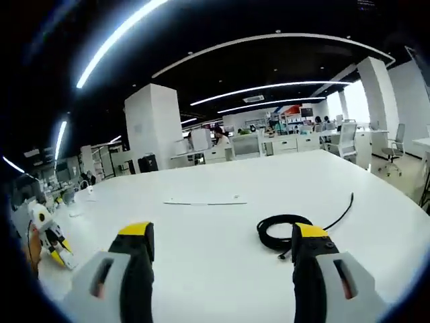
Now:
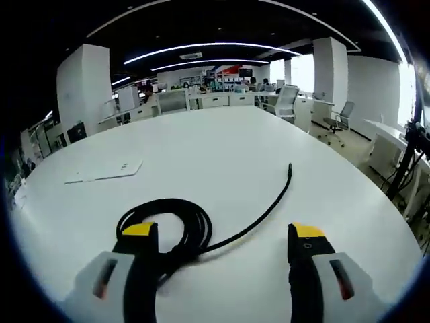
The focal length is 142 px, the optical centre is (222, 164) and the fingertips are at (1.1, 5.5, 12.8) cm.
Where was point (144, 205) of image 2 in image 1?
[269, 218]
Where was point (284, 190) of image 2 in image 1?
[346, 211]
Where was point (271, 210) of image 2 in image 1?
[330, 227]
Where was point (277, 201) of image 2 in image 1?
[339, 220]
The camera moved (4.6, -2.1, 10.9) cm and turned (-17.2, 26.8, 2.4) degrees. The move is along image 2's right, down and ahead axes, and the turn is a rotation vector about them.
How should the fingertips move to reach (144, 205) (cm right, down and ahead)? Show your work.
Same point in image 1: (269, 218)
Lens distortion: too large to triangulate
Estimated depth ≈ 14.7 cm
Right of the camera ≈ -9.4 cm
Down from the camera ≈ 4.9 cm
Offset = (right, down, depth) − fingertips = (-9.4, 4.9, 14.7) − (1.1, 5.5, 12.8) = (-10.5, -0.6, 1.9) cm
Between the fingers? no
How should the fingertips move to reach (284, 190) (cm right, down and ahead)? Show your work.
Same point in image 1: (346, 211)
Lens distortion: too large to triangulate
Estimated depth ≈ 16.1 cm
Right of the camera ≈ 7.6 cm
Down from the camera ≈ 3.2 cm
Offset = (right, down, depth) − fingertips = (7.6, 3.2, 16.1) − (1.1, 5.5, 12.8) = (6.5, -2.3, 3.3) cm
Between the fingers? no
